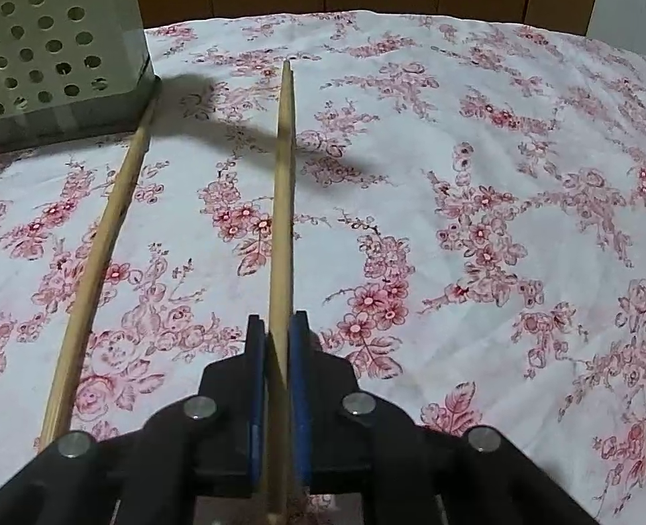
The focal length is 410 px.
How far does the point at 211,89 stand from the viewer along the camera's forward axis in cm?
22.1

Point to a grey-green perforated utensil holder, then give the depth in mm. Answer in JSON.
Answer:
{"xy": [26, 40], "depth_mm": 139}

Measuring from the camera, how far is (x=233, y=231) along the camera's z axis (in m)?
0.16

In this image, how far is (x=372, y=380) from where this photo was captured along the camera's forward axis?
0.12 metres

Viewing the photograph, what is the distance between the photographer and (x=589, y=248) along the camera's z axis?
157 millimetres

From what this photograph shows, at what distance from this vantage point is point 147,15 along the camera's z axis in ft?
3.53

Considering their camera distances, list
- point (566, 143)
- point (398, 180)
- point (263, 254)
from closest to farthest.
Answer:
1. point (263, 254)
2. point (398, 180)
3. point (566, 143)

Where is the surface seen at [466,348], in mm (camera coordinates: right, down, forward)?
(49, 29, 130)

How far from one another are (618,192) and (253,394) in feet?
0.70

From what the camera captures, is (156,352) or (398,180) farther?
(398,180)

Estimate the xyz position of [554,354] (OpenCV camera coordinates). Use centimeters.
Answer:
(8.4, 3.5, 12.8)

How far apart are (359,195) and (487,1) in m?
1.49

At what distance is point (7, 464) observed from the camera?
95mm

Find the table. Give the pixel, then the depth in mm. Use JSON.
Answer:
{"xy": [542, 193], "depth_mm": 178}

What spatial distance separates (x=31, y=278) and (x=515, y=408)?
189 millimetres

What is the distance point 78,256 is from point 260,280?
3.08 inches

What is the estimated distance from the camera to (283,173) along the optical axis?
17.8 centimetres

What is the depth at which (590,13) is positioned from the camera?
46.98 inches
